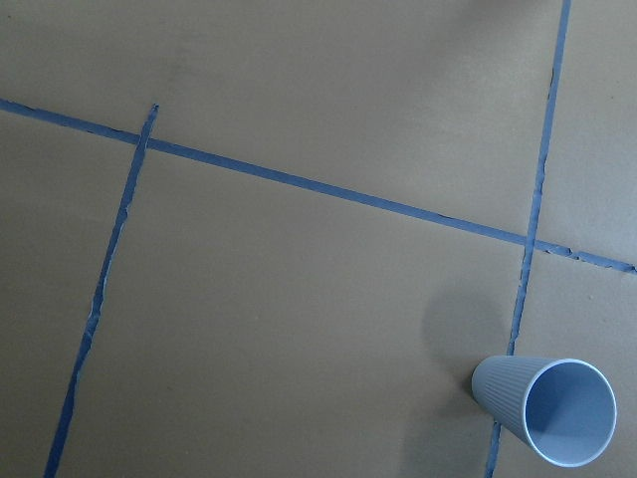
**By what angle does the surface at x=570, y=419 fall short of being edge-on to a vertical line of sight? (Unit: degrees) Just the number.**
8

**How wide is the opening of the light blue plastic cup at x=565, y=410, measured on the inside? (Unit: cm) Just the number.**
7.8

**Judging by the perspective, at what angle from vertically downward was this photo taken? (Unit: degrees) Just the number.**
11

